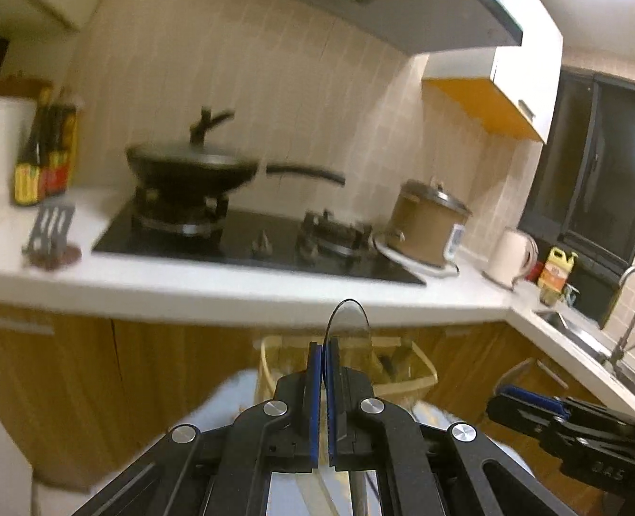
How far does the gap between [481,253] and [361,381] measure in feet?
4.685

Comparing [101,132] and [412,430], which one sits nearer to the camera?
[412,430]

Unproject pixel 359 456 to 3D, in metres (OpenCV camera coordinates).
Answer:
(0.010, 0.050, 0.062)

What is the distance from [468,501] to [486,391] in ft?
3.444

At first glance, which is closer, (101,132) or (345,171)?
(101,132)

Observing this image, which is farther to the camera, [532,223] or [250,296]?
[532,223]

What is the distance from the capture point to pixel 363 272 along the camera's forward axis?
0.631m

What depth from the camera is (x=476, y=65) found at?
0.746 m

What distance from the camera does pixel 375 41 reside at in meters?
0.848

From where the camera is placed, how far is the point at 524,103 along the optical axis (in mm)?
800

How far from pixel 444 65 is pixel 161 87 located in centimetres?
99.6

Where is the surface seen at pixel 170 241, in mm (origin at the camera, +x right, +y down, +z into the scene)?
(-266, -34, 484)

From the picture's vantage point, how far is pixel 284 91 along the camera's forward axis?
832 millimetres

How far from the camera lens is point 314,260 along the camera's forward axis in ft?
1.960

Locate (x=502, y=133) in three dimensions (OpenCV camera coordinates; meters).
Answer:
(0.915, -0.645, 1.158)

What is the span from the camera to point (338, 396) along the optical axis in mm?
80

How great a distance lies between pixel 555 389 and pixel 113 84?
160.9 cm

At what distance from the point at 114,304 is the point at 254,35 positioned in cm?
85.3

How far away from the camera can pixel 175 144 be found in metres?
0.528

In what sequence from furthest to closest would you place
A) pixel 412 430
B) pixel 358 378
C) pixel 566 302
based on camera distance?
pixel 566 302
pixel 358 378
pixel 412 430

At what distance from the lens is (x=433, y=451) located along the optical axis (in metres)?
0.059

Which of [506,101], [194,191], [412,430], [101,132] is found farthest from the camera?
[506,101]

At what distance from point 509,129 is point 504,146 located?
0.114m
